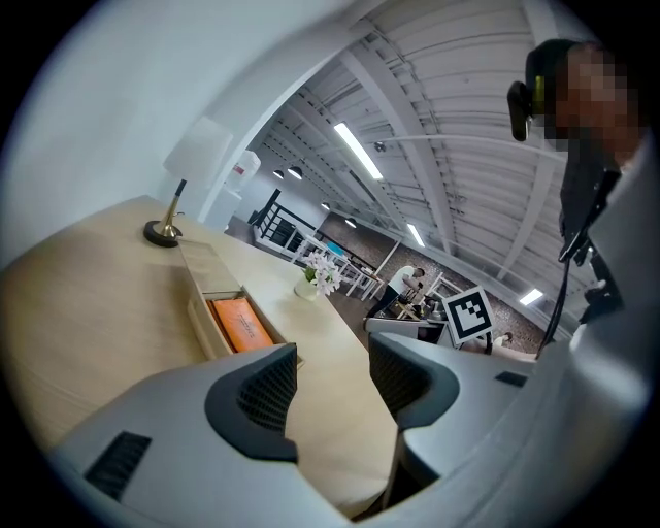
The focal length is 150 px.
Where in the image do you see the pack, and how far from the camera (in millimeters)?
(239,324), 233 millimeters

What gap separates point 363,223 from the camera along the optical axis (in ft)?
16.81

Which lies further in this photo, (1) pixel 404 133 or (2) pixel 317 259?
(1) pixel 404 133

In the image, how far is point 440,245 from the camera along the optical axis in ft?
13.89

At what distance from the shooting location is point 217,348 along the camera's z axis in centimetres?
18.6

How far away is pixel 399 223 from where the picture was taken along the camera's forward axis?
180.63 inches

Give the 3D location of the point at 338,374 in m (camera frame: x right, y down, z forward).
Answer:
(0.020, 0.309, 0.373)

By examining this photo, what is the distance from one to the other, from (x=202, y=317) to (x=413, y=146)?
2563 millimetres

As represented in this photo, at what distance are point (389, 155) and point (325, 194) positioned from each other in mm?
3065

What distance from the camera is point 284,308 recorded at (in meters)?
0.50

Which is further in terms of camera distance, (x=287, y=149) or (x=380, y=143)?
(x=287, y=149)

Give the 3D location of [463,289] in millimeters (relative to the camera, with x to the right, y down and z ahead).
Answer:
(3795, 774, 3663)

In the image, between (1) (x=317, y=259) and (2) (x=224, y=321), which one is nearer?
(2) (x=224, y=321)

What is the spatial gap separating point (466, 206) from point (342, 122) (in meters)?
2.64

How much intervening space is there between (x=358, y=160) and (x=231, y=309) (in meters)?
3.83

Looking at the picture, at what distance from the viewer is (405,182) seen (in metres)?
2.96

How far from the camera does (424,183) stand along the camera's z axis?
2.22m

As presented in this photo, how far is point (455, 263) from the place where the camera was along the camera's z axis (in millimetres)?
3940
